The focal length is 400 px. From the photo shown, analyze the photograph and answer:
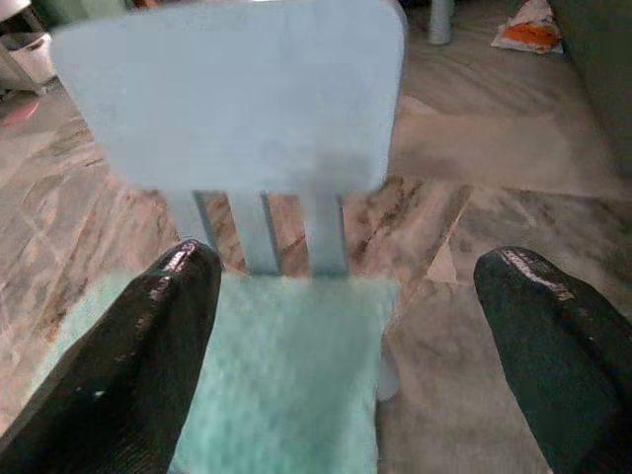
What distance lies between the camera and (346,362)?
395 mm

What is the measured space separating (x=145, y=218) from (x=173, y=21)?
0.94m

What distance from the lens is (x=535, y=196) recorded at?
3.175ft

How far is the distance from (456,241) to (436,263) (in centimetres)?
7.8

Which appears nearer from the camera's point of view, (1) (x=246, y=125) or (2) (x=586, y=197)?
(1) (x=246, y=125)

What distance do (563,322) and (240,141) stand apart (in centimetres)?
38.2

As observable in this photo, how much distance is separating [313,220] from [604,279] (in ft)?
2.28

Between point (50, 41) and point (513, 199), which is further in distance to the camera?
point (513, 199)

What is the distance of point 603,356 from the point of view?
0.201 ft

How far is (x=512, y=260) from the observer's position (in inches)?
3.49

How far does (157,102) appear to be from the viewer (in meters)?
0.41

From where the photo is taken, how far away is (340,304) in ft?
1.46

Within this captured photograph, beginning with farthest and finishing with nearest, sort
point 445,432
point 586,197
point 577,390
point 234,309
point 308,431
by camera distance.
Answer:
point 586,197
point 445,432
point 234,309
point 308,431
point 577,390

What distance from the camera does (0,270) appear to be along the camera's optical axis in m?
1.19

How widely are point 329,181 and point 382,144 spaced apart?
0.07 meters

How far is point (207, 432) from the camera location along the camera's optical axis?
0.38m

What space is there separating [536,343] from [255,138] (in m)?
0.37

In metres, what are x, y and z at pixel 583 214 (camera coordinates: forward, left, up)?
(0.908, -0.606, 0.049)

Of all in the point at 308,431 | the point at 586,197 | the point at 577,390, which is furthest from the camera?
the point at 586,197

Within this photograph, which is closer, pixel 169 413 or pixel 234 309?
pixel 169 413

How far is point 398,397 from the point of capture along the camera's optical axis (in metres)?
0.74

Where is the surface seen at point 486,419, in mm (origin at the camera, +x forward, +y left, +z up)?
(688, -291, -314)

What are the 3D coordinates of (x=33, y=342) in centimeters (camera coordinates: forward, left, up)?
(98.7, 70.0, -26.1)
